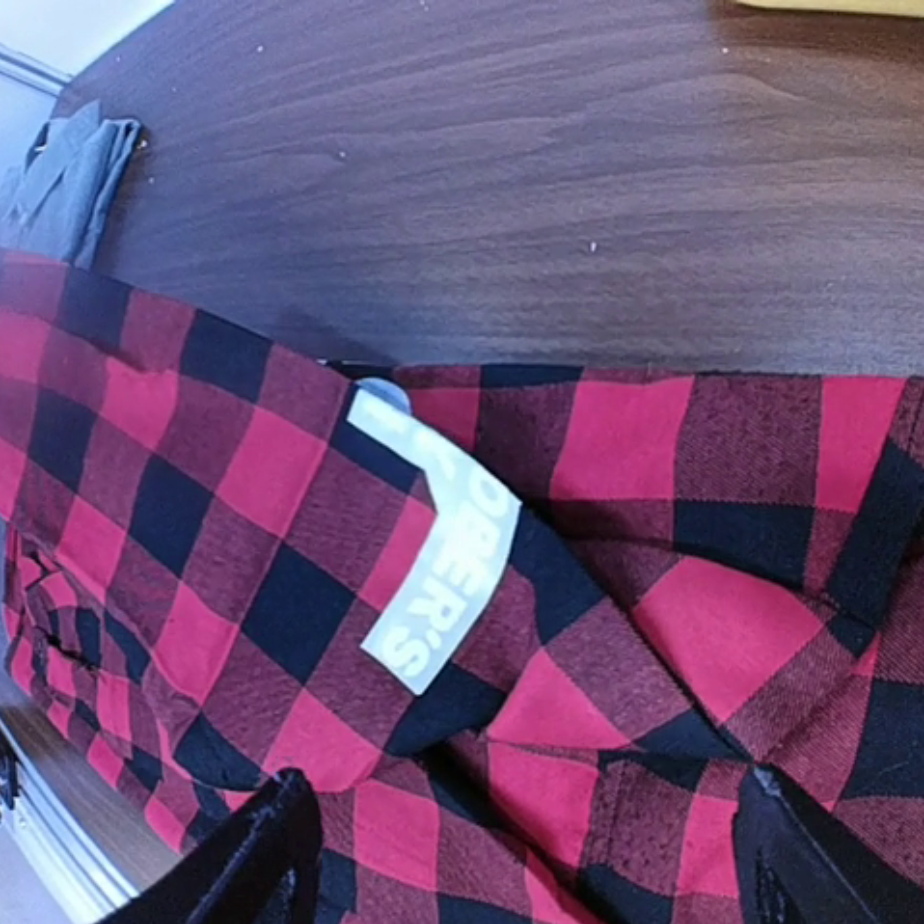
### Which way does the flannel at pixel (766, 568) travel if it's shoved inward, toward the photo's middle, left or right?
1: right
2: left
2

### In a horizontally mirrored copy of this shot, the flannel at pixel (766, 568) sits on which side of the label at pixel (444, 593), right or left?
1: right
2: left
2

